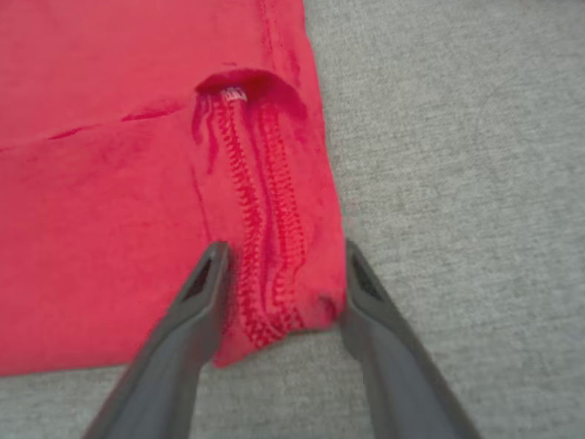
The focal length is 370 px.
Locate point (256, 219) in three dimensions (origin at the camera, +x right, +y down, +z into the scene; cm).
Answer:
(-1.0, 0.0, 10.4)

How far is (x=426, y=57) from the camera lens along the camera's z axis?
5.31 inches

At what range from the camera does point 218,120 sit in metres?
0.119

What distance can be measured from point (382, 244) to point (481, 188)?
0.033 metres

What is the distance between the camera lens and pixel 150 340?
7.4 centimetres

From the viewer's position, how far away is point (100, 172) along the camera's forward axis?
12.3 cm

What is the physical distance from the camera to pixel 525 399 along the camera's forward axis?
8.2cm

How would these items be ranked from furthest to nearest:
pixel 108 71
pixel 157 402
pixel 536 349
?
pixel 108 71 → pixel 536 349 → pixel 157 402

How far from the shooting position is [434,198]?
10.7cm

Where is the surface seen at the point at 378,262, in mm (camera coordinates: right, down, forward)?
(23, 11, 100)

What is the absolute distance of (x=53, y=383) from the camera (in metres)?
0.097

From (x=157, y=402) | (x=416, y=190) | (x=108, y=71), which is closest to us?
(x=157, y=402)

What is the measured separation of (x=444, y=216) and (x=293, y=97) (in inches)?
2.32

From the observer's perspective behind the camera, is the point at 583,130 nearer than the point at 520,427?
No

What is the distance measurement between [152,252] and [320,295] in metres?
0.053

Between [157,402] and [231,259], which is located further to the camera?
[231,259]

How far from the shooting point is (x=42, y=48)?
0.175 m

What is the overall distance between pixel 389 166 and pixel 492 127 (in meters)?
0.034

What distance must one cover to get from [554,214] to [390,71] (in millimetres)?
70

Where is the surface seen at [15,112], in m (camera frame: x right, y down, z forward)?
(-0.121, -0.047, 0.150)

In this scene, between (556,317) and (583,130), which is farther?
(583,130)

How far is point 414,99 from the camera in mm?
126

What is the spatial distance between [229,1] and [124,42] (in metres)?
0.053
